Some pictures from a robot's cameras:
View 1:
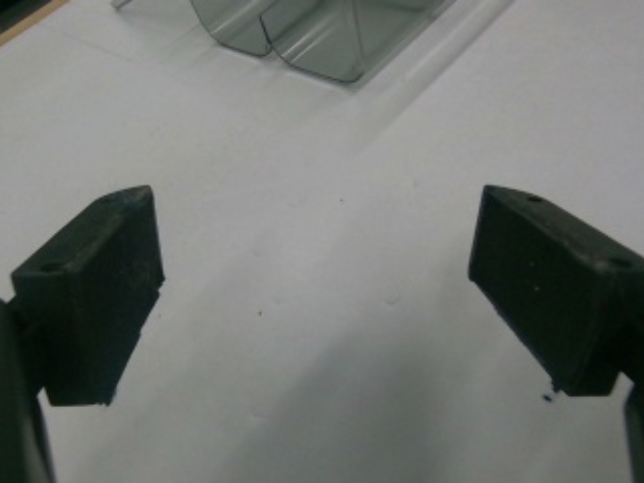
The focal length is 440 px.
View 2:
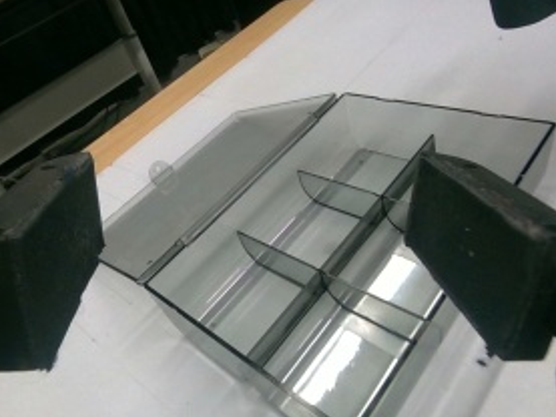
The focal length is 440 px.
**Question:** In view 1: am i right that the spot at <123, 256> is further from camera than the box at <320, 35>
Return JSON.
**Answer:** {"answer": false}

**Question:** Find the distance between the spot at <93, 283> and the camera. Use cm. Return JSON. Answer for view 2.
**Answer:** {"answer_cm": 28.4}

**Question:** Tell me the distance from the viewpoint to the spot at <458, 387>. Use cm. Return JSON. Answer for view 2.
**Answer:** {"answer_cm": 19.0}

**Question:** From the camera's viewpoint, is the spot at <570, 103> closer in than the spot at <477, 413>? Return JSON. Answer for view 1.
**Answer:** {"answer": false}

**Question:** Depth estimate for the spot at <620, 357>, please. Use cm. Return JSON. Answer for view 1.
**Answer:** {"answer_cm": 7.5}

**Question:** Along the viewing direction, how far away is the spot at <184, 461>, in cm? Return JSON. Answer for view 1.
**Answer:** {"answer_cm": 11.9}

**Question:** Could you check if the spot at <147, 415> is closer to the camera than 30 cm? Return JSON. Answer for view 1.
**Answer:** {"answer": true}

